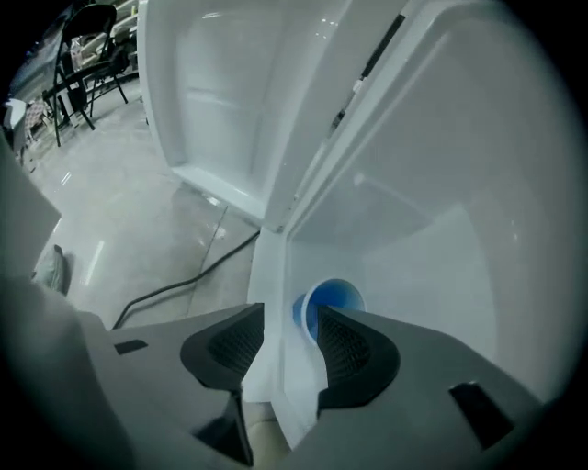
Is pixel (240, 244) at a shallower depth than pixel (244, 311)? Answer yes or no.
No
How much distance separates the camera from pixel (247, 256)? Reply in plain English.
It's 298 millimeters away.
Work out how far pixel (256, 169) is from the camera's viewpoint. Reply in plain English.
Pixel (256, 169) sits about 206 millimeters away.
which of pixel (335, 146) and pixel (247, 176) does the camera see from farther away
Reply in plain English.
pixel (247, 176)
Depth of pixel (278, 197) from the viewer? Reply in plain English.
199 millimeters from the camera.
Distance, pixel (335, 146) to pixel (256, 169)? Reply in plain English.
I'd say 134 millimeters.
